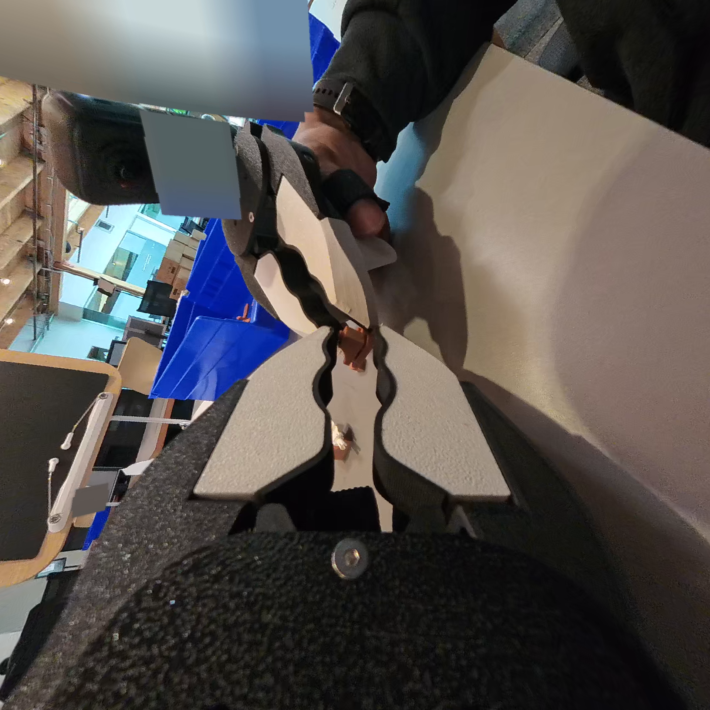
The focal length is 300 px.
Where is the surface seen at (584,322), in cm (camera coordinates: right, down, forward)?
(9.4, -1.3, 12.2)

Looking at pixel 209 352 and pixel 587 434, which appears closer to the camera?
pixel 587 434

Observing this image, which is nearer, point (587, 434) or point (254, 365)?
point (587, 434)

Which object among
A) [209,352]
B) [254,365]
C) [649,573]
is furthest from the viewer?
[254,365]

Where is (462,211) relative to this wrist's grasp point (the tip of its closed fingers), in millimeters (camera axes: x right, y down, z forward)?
(71, -83, 52)

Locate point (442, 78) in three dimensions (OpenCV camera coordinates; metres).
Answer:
(0.069, -0.218, 0.234)

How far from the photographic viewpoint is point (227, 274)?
20.55 inches

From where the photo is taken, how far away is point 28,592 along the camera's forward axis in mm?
4530

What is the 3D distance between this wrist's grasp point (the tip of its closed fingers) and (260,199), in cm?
9.8

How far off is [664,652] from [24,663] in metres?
3.174

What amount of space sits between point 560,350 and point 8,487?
2.263ft

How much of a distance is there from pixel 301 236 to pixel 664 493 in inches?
6.77

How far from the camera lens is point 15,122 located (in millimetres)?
4222

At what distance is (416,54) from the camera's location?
218 millimetres

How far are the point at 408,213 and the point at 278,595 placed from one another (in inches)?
10.01

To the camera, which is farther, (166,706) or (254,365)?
(254,365)

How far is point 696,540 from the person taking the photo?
0.278ft

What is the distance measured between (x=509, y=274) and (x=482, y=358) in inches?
1.81

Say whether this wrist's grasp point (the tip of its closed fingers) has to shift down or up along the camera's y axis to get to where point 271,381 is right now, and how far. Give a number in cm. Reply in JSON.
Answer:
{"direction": "down", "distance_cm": 1.9}

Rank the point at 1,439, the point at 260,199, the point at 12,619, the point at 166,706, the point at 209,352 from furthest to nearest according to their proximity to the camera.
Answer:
the point at 12,619
the point at 1,439
the point at 209,352
the point at 260,199
the point at 166,706

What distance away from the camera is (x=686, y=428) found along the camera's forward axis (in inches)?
3.63

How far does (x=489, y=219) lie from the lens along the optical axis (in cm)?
17.6

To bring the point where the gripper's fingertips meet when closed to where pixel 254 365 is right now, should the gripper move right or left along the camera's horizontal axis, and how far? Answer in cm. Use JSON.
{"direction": "left", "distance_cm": 14.0}

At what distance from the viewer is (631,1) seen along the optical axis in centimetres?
11.5

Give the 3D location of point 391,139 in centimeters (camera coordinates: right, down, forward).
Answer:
(3.0, -17.4, 24.2)

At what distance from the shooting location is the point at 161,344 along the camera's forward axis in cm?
284.4

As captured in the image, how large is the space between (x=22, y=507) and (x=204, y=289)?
0.412 metres
